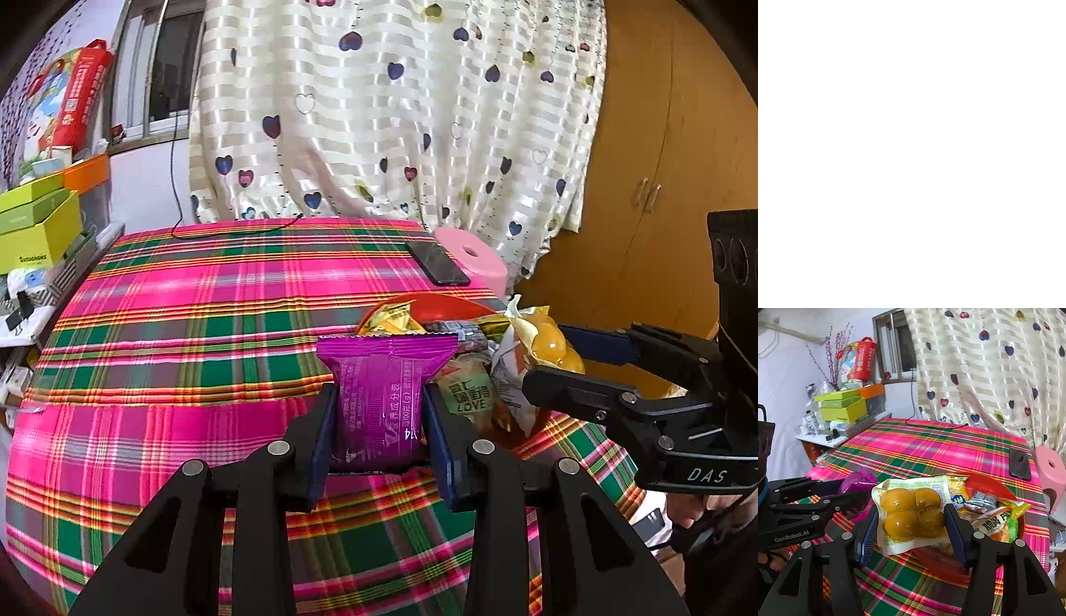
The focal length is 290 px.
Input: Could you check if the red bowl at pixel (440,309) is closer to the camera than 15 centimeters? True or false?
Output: false
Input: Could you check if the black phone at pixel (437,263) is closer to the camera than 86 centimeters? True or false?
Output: true
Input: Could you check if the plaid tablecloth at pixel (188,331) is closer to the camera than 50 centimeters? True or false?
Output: true
